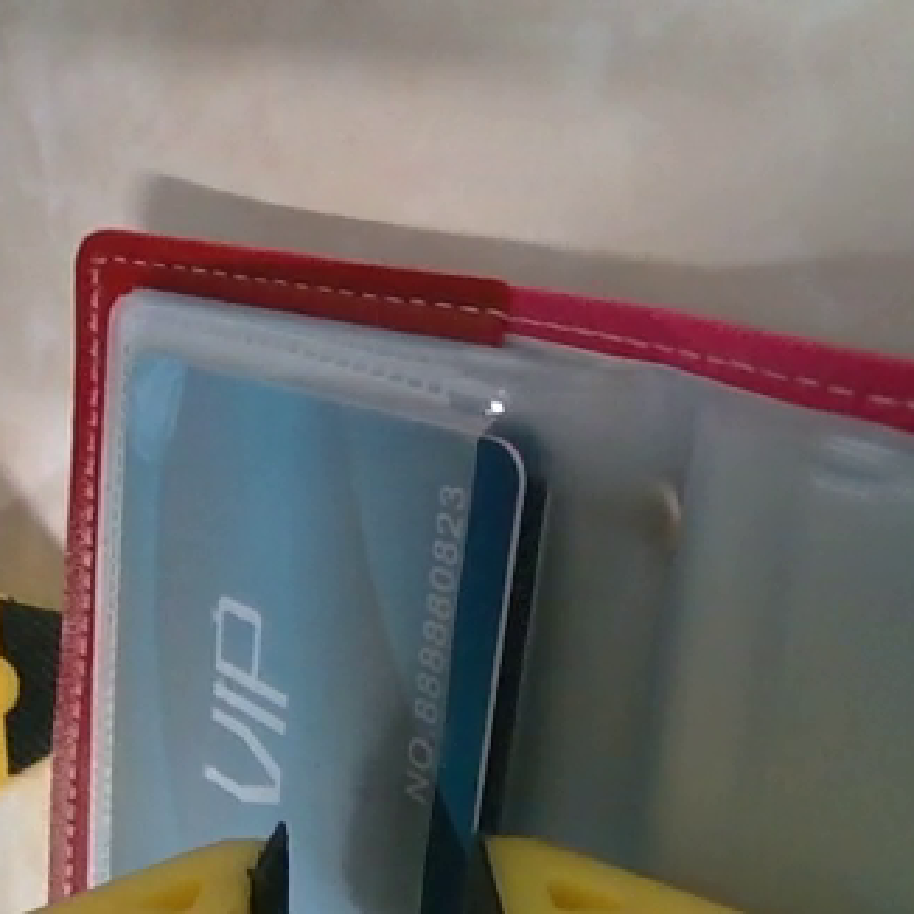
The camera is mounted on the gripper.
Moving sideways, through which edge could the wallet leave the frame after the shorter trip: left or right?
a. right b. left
a

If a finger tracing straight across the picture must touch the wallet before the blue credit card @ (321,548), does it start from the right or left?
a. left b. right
b

